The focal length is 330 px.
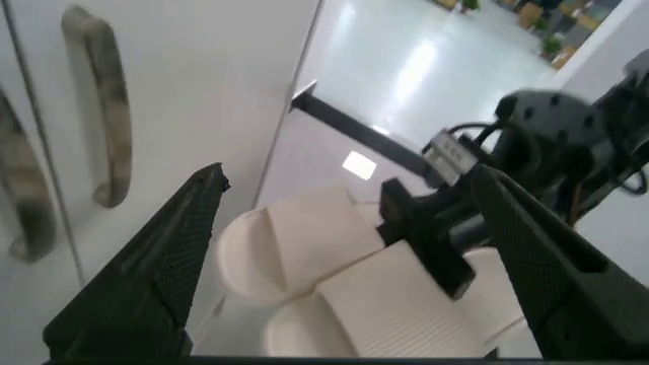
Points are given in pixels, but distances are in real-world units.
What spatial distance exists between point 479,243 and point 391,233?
74 mm

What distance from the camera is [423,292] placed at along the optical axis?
0.226 m

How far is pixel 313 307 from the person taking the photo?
0.234 meters

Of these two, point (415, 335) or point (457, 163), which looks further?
point (457, 163)

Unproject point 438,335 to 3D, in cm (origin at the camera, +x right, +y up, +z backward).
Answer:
(7.2, -9.3, -20.6)

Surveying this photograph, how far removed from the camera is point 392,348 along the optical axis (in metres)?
0.202

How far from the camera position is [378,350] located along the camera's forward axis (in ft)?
0.662

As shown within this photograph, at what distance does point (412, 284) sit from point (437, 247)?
0.158 ft

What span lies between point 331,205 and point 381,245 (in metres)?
0.054

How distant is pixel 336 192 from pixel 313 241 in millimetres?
55

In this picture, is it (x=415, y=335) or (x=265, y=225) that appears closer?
(x=415, y=335)

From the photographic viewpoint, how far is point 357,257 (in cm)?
25.5

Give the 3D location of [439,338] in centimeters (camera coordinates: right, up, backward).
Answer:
(7.2, -9.4, -20.5)

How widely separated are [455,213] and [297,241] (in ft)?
0.422

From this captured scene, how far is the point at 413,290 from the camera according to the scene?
0.744 ft

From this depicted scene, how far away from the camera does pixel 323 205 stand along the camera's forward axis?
0.283 m

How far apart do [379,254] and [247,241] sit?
0.342 ft

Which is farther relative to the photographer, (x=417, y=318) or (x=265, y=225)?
(x=265, y=225)

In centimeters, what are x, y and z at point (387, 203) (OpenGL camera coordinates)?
(5.7, -1.5, -29.7)

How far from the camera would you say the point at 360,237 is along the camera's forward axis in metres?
0.263

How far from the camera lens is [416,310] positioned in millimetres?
217
